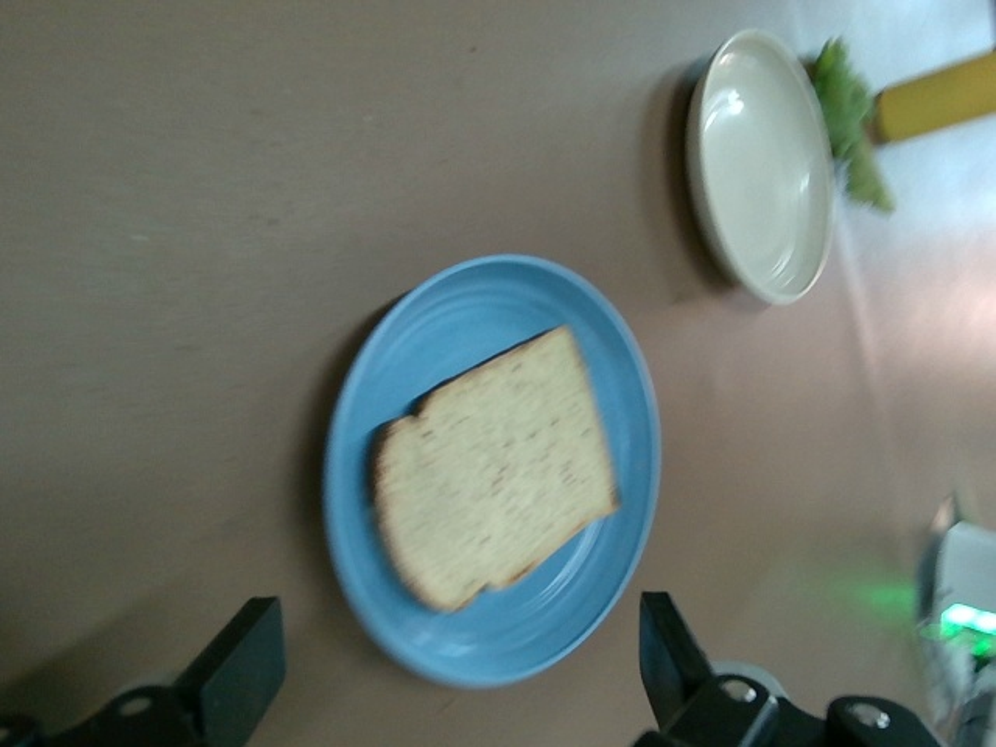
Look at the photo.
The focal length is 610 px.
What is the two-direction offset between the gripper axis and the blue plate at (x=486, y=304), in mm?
Right 2 mm, up 88 mm.
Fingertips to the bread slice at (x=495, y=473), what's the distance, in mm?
About 126 mm.
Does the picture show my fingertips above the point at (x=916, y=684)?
Yes.
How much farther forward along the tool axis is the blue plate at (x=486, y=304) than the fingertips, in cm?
About 14.5 cm.
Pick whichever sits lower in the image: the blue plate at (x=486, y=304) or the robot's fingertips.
The robot's fingertips.
